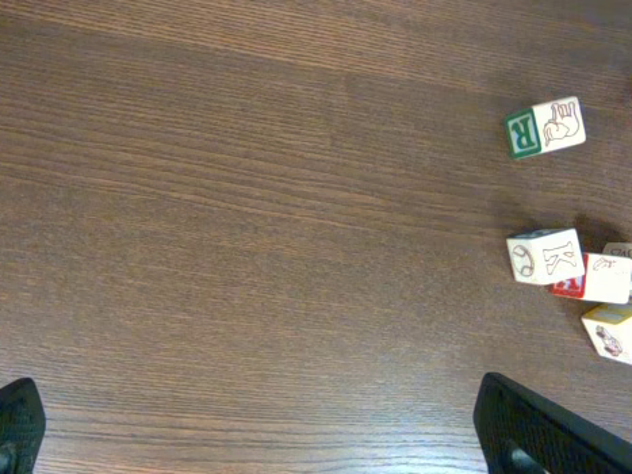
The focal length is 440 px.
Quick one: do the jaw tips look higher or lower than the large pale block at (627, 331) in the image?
lower
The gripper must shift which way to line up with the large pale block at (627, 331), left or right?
right
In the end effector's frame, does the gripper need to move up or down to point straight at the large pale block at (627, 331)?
down
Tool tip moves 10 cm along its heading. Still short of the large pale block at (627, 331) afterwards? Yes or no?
yes
